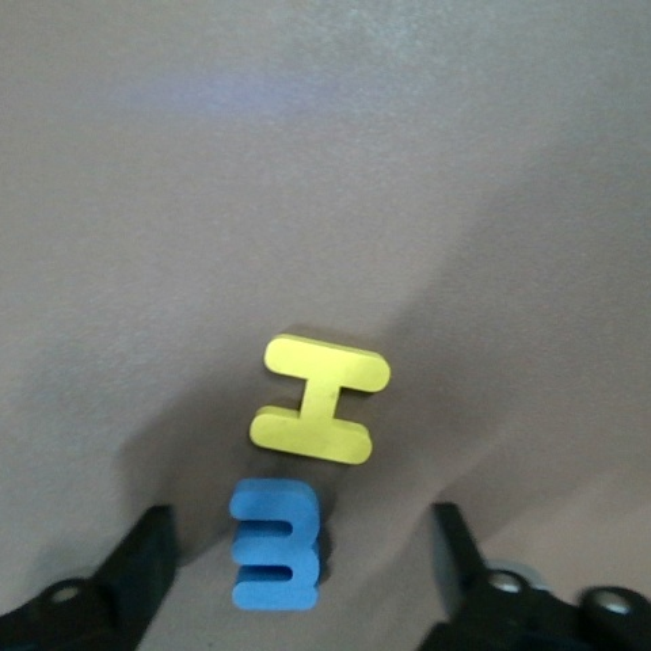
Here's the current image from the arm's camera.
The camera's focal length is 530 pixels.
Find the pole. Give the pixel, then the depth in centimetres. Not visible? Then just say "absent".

absent

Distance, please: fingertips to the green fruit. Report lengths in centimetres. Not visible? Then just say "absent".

absent

